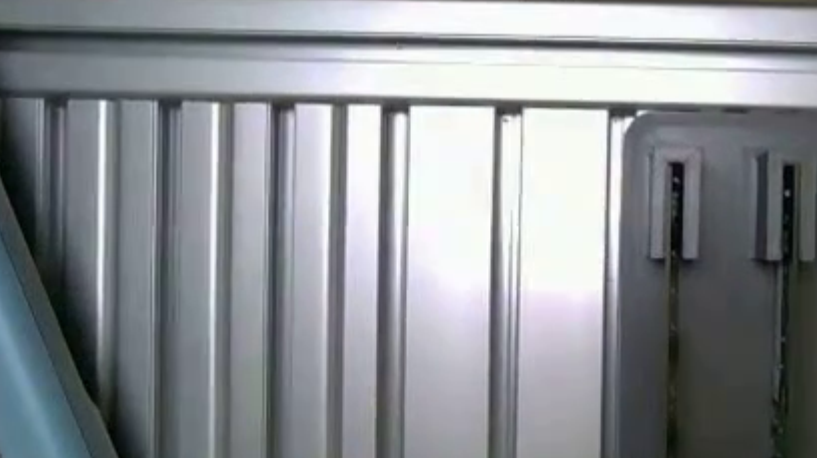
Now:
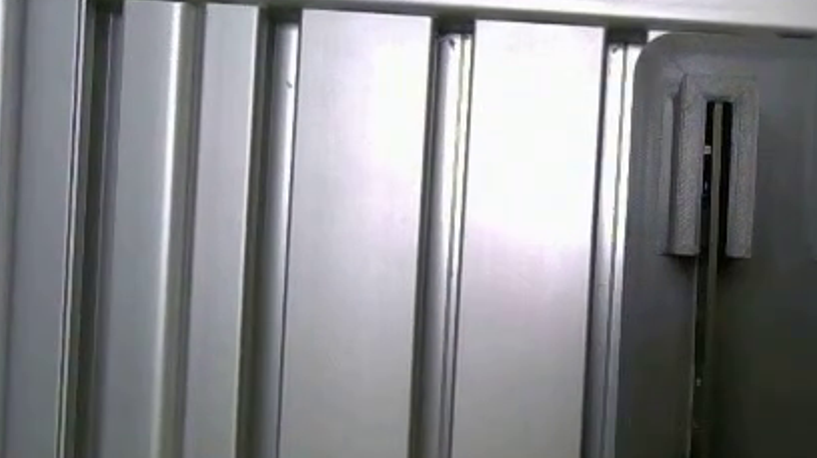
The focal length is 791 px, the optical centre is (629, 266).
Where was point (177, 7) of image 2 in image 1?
[328, 108]
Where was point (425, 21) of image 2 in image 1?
[490, 109]
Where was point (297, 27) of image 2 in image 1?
[406, 116]
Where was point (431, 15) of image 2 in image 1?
[494, 105]
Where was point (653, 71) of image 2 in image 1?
[638, 138]
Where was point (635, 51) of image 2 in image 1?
[628, 123]
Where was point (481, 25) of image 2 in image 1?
[527, 111]
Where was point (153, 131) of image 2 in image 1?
[315, 189]
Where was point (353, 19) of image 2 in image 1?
[444, 110]
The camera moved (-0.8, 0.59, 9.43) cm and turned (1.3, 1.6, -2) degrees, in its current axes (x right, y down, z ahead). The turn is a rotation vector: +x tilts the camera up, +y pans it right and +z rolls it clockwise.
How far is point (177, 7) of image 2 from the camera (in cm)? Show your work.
Match in image 1: (328, 108)
Lens distortion: small
Corrected for the turn = (328, 108) rotated by (-1.3, -1.6, 2) degrees = (309, 114)
Disparity in x = 309 - 177 = 132 px
Pixels from centre = 309 - 629 = -320 px
Depth = (focal length · move right - pixels from centre · move ahead) / disparity = (791 · (-0.8) - (-320) · 9.43) / 132 = (-632.8 - (-3017.6)) / 132 = 2384.8 / 132 = 18.1 cm
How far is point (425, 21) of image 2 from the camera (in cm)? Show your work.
Match in image 1: (490, 109)
Lens distortion: small
Corrected for the turn = (490, 109) rotated by (-1.3, -1.6, 2) degrees = (473, 122)
Disparity in y = 122 - 21 = 101 px
Pixels from centre = 122 - 266 = -144 px
Depth = (focal length · move down - pixels from centre · move ahead) / disparity = (791 · 0.59 - (-144) · 9.43) / 101 = (466.69 - (-1357.92)) / 101 = 1824.61 / 101 = 18.1 cm
